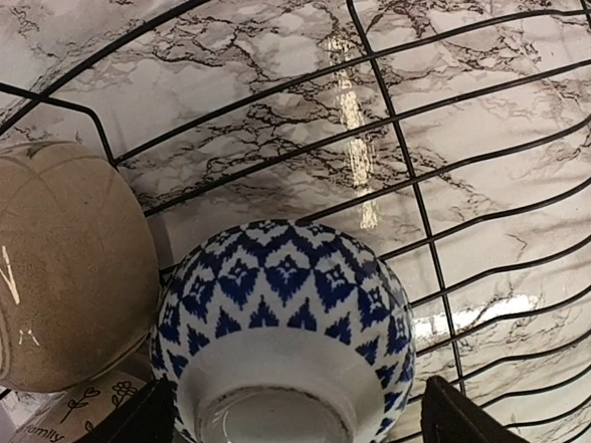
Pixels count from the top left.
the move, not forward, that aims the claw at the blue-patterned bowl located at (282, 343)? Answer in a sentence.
Adjust 0.4 cm left and 1.9 cm up.
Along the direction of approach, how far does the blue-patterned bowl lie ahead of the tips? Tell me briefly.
Something like 0.7 cm.
